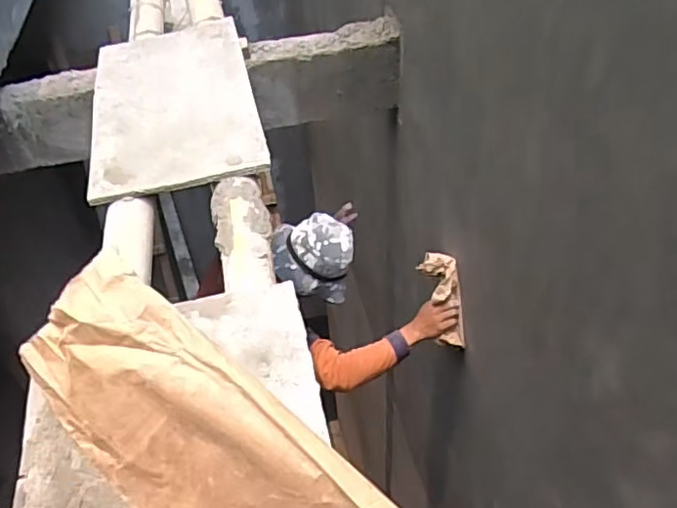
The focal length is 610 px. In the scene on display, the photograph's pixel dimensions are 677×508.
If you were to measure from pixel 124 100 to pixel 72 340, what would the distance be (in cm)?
101.0

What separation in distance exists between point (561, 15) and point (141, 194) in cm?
69.9

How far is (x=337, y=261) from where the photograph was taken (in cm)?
160.6

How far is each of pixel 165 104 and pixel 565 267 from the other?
0.798 m

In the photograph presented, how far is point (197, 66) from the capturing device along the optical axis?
126.9 cm

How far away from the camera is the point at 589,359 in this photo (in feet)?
3.154

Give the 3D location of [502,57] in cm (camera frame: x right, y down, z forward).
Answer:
(29.0, -34.8, 108.2)

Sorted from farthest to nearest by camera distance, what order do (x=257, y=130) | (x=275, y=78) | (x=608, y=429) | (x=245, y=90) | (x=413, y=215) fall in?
(x=413, y=215) → (x=275, y=78) → (x=245, y=90) → (x=257, y=130) → (x=608, y=429)

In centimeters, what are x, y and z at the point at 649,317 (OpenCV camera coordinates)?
(39.6, 8.0, 77.7)

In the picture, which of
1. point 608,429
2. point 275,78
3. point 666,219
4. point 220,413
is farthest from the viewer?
point 275,78

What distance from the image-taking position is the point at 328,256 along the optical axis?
1.596m

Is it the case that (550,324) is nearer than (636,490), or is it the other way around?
(636,490)

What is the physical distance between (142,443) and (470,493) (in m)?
1.748

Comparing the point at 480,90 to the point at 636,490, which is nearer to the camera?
the point at 636,490

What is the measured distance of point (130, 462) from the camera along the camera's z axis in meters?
0.311

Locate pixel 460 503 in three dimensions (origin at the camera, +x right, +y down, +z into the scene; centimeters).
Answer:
(42.6, 87.1, 211.5)

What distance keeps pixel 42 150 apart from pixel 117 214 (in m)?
0.831

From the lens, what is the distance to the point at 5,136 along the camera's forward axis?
164.1cm

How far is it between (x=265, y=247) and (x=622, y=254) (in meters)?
0.504

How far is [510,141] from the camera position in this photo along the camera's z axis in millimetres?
1128

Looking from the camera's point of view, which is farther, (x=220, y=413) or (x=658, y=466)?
(x=658, y=466)

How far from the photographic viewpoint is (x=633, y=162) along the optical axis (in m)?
0.757

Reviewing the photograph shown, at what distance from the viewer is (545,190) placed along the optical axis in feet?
3.435
